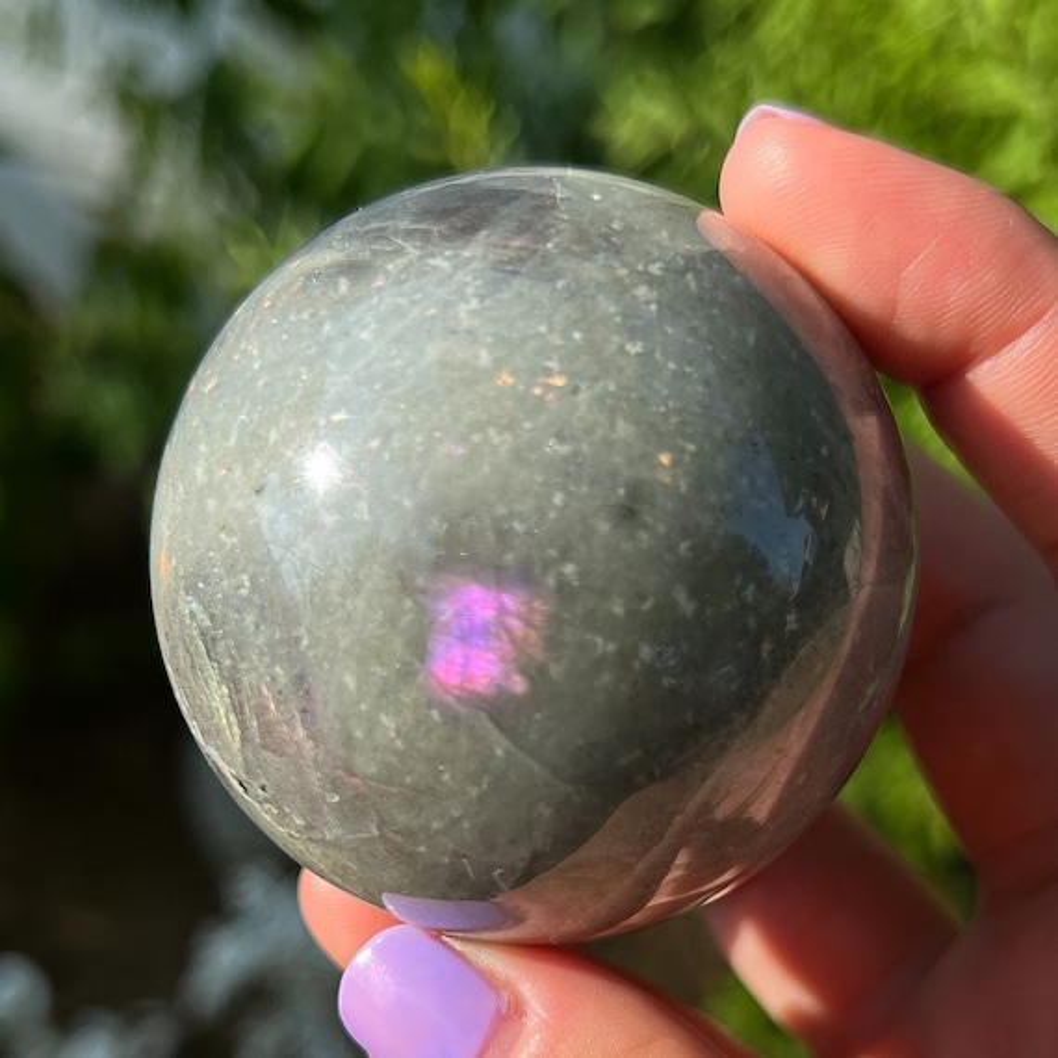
[INFO] the polished stone sphere near (x=531, y=554) - width (cm): 5.6
[INFO] camera-to-polished stone sphere near (x=531, y=554) distance (cm): 13.5
